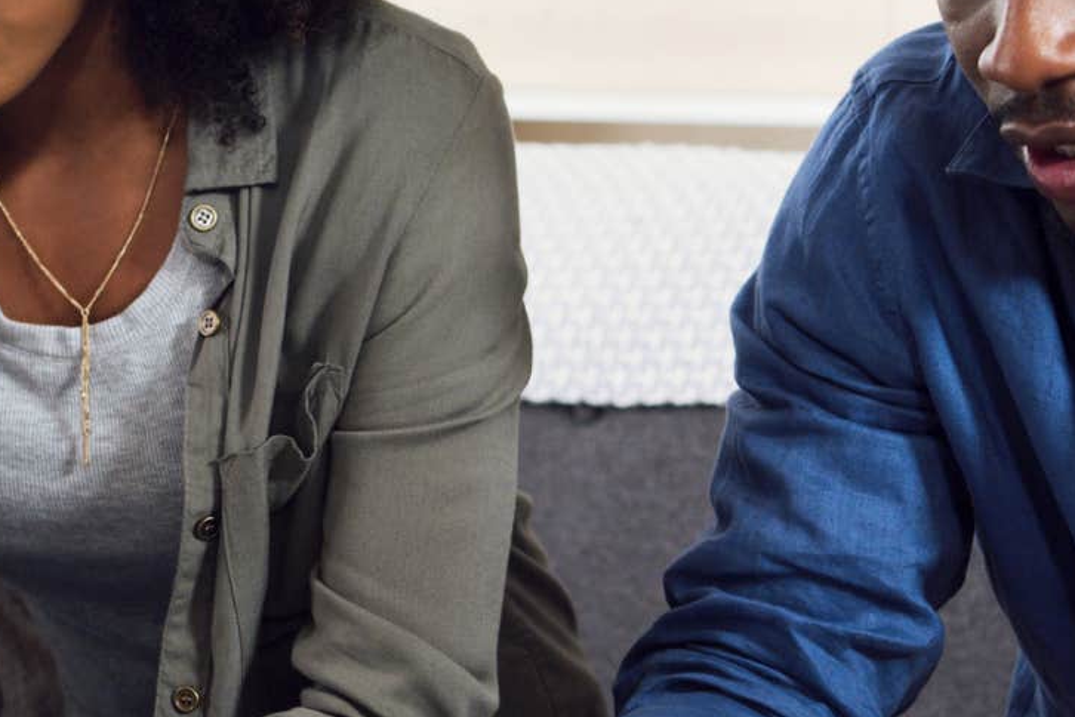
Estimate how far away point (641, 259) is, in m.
1.83
